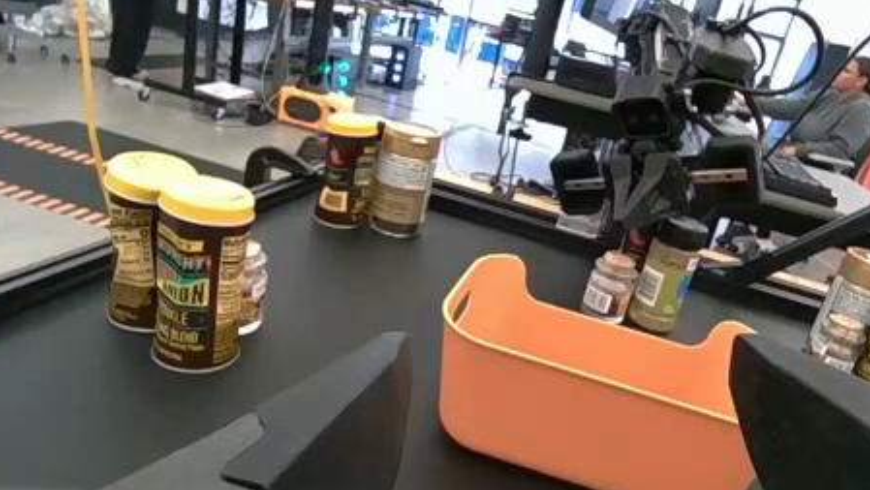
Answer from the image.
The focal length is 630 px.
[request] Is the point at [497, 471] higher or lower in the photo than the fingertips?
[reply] Lower
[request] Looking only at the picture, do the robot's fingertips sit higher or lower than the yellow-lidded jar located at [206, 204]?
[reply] Lower
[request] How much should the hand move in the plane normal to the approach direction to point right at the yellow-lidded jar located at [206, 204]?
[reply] Left by 178 mm; down by 32 mm
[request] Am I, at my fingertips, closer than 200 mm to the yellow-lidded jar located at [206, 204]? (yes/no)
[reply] No
